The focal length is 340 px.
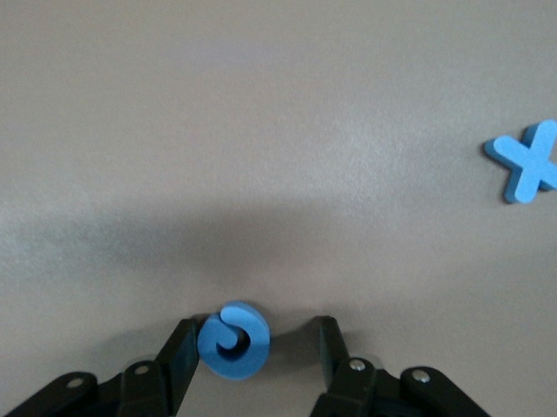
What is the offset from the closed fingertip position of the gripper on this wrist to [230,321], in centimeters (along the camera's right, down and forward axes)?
(-1.1, -1.2, -2.1)

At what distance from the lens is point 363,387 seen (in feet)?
0.331

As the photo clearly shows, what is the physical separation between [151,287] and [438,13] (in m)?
0.179

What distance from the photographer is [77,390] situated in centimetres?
10.1

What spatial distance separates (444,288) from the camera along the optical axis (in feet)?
0.499

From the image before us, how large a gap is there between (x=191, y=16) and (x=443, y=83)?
118mm

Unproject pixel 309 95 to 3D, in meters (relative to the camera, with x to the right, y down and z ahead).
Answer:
(0.013, -0.051, 0.151)

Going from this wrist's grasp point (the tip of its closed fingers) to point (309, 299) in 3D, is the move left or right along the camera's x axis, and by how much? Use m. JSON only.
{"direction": "right", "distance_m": 0.024}

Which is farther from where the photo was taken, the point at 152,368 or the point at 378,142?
the point at 378,142

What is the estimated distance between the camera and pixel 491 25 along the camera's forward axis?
14.9 cm

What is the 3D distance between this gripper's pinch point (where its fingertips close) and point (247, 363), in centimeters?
2.2

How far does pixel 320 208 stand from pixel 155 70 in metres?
0.097

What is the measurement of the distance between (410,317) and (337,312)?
1.32 inches

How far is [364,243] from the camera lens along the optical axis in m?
0.152

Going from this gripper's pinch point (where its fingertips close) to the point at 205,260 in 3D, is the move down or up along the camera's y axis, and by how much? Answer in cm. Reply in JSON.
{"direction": "up", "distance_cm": 3.7}

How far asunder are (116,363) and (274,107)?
0.139 metres

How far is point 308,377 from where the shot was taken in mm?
154

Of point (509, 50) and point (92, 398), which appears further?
point (509, 50)

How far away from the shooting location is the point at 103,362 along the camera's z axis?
155mm

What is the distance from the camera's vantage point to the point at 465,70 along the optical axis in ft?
0.492

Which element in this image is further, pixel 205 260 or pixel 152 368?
pixel 205 260

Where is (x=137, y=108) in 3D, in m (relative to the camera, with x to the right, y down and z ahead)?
(-0.065, -0.046, 0.152)

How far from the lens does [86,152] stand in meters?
0.153

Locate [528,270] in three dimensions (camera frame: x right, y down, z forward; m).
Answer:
(0.113, 0.028, 0.151)

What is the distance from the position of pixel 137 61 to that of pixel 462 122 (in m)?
0.149
